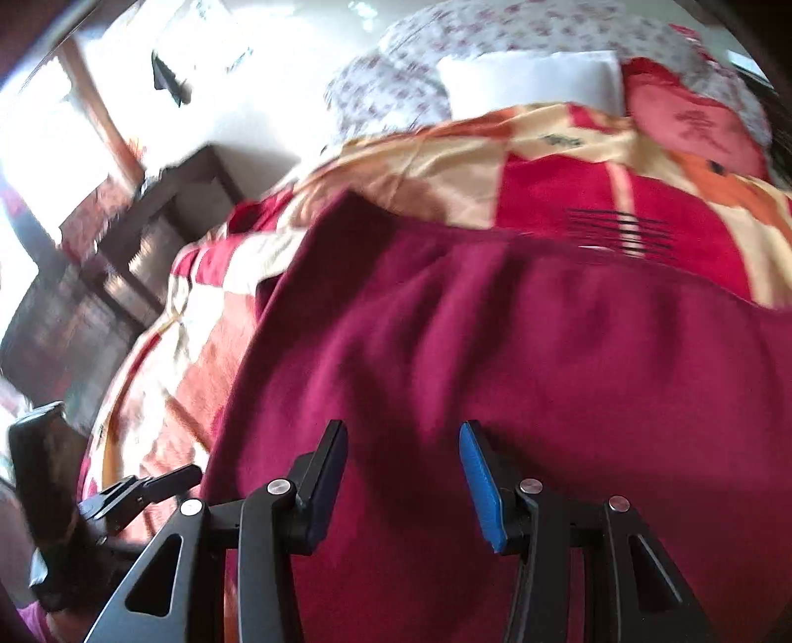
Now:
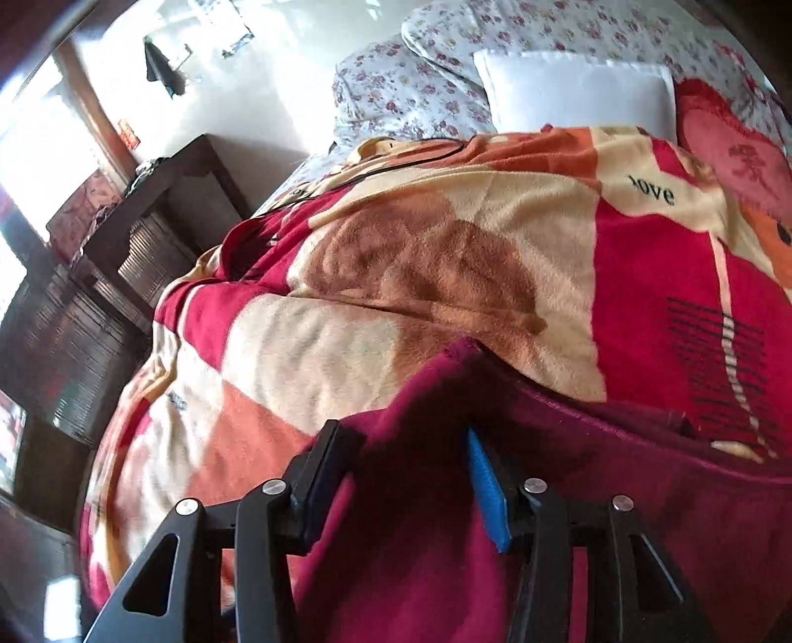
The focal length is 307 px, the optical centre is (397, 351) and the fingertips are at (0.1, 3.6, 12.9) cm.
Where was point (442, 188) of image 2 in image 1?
[384, 156]
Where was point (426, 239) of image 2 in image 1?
[370, 188]
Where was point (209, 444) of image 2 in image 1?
[207, 340]
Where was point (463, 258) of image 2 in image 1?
[394, 196]
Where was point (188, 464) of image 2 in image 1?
[188, 360]
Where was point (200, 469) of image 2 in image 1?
[197, 360]
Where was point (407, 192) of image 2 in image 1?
[359, 162]
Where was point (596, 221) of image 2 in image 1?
[502, 164]
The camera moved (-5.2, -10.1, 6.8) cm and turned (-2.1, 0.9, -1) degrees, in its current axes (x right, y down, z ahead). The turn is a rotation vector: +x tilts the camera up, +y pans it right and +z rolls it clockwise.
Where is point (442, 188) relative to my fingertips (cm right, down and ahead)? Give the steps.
In image 1: (384, 156)
Lens distortion: too large to triangulate
Estimated depth: about 21.9 cm
Right of the camera: about 3.6 cm
Down from the camera: about -13.1 cm
From the fingertips = (right, down, depth) - fingertips = (3.6, -13.1, 21.9) - (0.1, 3.6, 12.9) = (3.5, -16.7, 9.0) cm
Is that point where the fingertips would close? no
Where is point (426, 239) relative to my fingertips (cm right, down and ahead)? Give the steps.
In image 1: (370, 188)
Lens distortion: too large to triangulate
Estimated depth: about 21.6 cm
Right of the camera: about 2.2 cm
Down from the camera: about -8.3 cm
From the fingertips = (right, down, depth) - fingertips = (2.2, -8.3, 21.6) - (0.1, 3.6, 12.9) = (2.1, -11.9, 8.7) cm
Is that point where the fingertips would close? no
